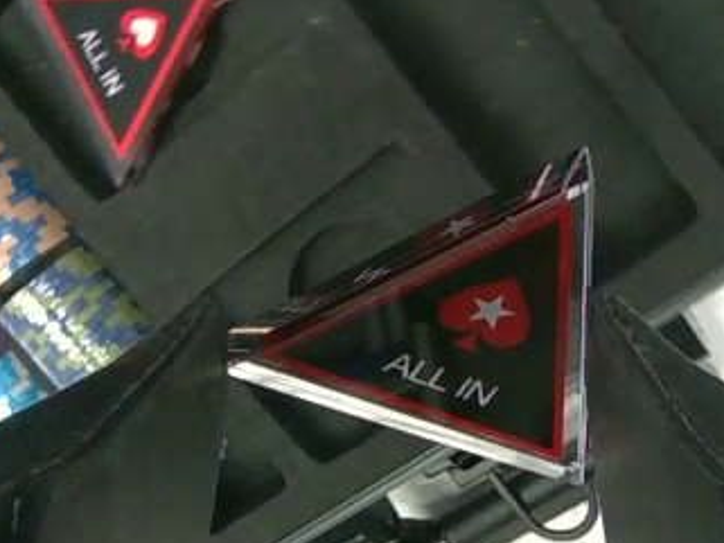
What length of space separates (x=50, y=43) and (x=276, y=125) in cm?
7.4

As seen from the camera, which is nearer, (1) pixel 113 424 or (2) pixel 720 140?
(1) pixel 113 424

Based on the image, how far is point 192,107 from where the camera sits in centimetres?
26.7

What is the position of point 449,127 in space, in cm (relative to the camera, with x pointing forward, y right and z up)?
(24.0, 2.4, 4.0)

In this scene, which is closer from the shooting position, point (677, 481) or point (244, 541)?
point (677, 481)

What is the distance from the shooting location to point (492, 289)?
138mm

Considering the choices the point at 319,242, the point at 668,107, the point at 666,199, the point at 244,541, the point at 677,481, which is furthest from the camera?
the point at 244,541

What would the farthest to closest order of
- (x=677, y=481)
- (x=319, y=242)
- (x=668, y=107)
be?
(x=319, y=242) → (x=668, y=107) → (x=677, y=481)

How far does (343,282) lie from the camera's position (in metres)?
0.15

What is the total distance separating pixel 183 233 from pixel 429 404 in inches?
5.64

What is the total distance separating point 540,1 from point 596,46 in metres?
0.03

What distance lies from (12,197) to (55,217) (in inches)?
0.53

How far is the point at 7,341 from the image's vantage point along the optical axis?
309 mm

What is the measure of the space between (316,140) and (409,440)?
0.10 meters

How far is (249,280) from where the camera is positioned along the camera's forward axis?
28.1cm

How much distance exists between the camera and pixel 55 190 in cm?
28.1

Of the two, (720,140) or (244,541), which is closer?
(720,140)

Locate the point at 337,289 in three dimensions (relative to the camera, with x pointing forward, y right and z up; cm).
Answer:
(14.8, -0.4, -0.3)

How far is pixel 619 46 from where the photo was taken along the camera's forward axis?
215mm

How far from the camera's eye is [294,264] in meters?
0.27

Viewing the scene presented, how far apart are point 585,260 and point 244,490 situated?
209mm

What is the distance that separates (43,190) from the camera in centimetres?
28.2

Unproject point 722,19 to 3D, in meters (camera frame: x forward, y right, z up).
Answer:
(0.227, 0.098, 0.068)
